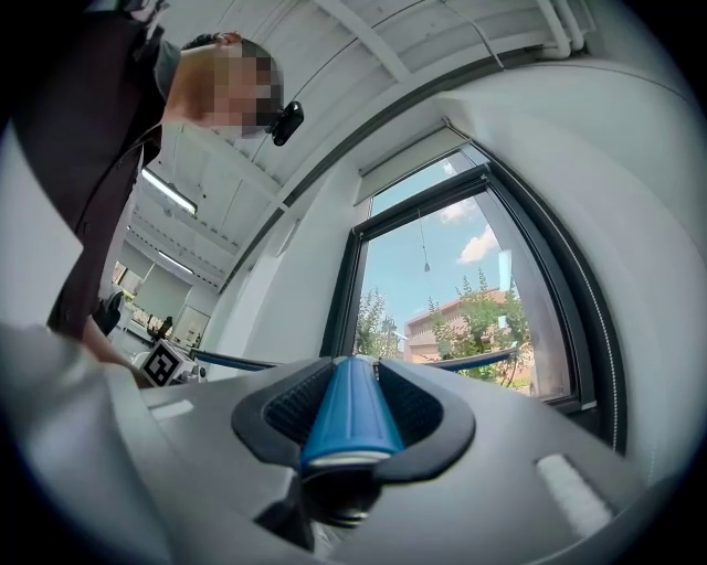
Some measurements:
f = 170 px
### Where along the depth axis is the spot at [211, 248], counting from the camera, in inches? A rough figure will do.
106 in.

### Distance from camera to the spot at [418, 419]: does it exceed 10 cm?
No.

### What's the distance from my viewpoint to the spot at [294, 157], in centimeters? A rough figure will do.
147 cm.

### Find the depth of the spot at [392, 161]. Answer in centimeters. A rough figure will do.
101 cm.

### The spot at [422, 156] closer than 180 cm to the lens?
Yes.

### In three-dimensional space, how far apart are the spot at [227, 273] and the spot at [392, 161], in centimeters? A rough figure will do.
401 cm.

